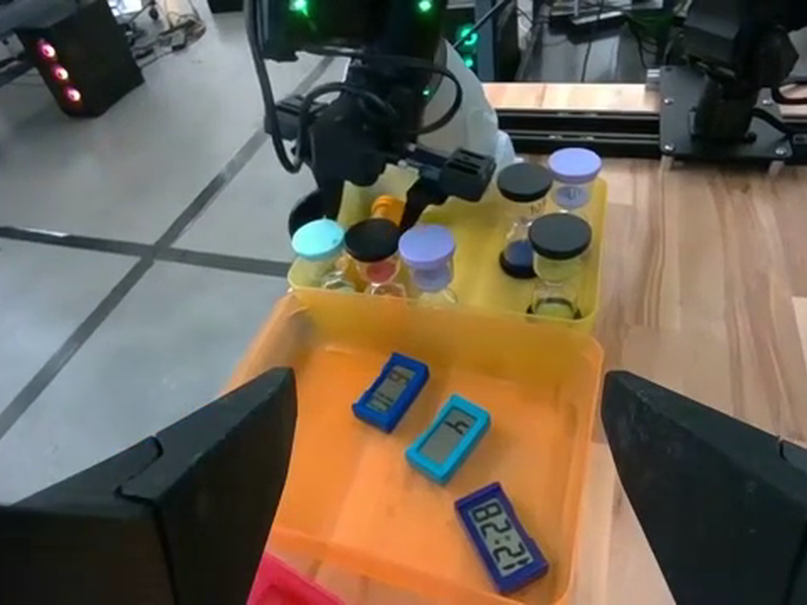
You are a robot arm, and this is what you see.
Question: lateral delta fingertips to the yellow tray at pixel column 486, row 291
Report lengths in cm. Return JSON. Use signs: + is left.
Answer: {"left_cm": -6.1}

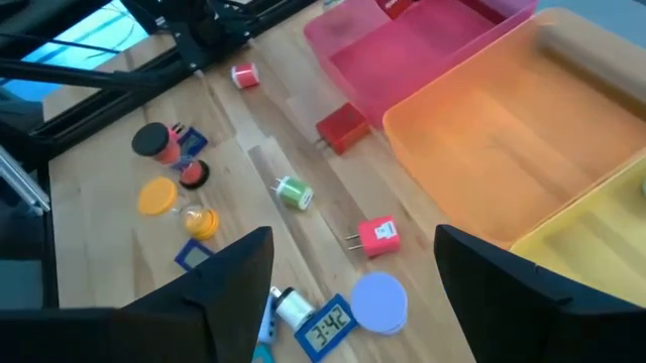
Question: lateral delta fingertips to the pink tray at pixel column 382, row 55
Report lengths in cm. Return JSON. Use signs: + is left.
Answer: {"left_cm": -7.0}

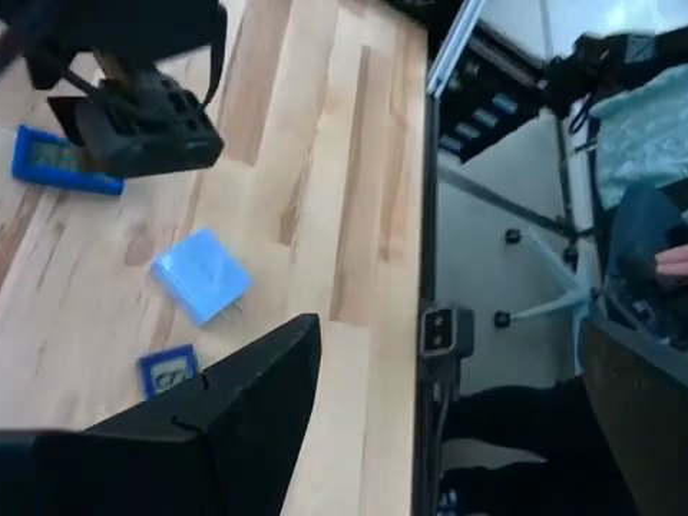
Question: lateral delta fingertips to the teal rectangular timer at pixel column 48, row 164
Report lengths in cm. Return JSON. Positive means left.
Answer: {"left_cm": 24.9}

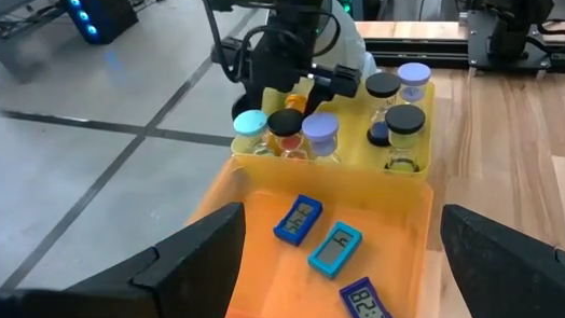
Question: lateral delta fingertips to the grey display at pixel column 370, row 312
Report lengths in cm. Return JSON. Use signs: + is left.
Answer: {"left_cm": -4.1}

